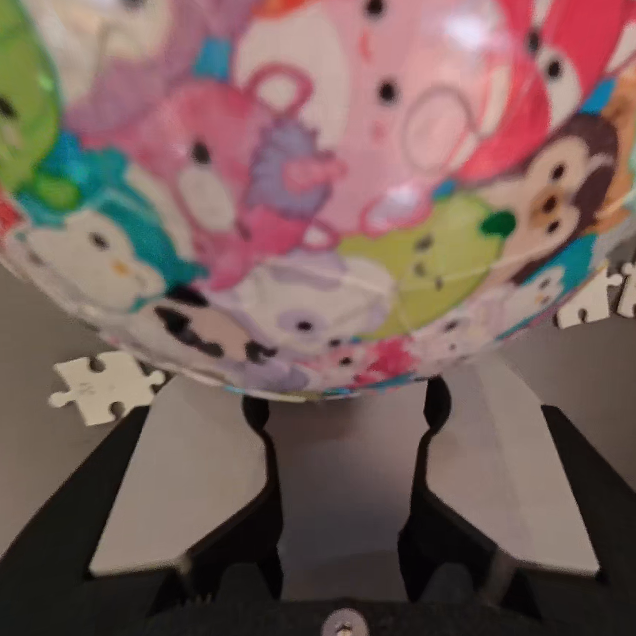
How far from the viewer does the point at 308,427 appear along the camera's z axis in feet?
0.57

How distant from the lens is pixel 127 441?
0.273 ft

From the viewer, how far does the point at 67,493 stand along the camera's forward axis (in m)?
0.07

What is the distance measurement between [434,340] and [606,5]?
3.4 centimetres

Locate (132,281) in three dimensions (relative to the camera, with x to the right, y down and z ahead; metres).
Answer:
(-0.020, -0.003, 0.046)

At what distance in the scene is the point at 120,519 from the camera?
67 millimetres

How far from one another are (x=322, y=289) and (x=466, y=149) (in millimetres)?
19

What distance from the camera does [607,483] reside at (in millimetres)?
66

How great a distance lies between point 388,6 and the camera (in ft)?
0.10

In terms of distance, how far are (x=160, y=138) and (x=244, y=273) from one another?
0.01 metres

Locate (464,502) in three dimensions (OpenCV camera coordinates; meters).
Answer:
(0.026, 0.032, 0.064)

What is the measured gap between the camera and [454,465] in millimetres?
72

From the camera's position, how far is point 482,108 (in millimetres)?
34

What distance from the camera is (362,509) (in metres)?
0.18

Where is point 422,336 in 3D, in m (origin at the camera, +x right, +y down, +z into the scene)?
(0.014, 0.003, 0.050)
